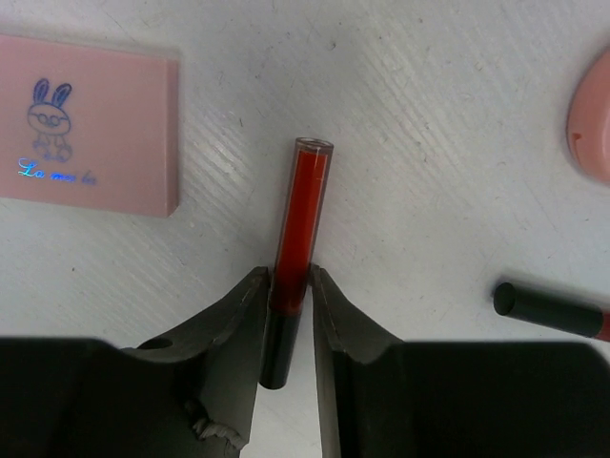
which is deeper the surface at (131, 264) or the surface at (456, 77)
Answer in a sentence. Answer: In this photo, of the surface at (131, 264) and the surface at (456, 77), the more distant one is the surface at (131, 264).
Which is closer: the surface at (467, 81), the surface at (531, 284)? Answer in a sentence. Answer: Looking at the surface at (467, 81) and the surface at (531, 284), what sits nearer the lens is the surface at (467, 81).
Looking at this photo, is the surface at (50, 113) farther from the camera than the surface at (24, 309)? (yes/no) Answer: No
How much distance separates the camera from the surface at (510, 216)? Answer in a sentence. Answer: Seen from the camera, the surface at (510, 216) lies at a depth of 13.9 centimetres.
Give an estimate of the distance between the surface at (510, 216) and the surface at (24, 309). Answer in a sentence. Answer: Taking depth into account, the surface at (510, 216) and the surface at (24, 309) are 20.1 centimetres apart.
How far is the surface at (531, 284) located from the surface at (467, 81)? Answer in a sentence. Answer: Going straight from the surface at (531, 284) to the surface at (467, 81) covers 8.6 centimetres.
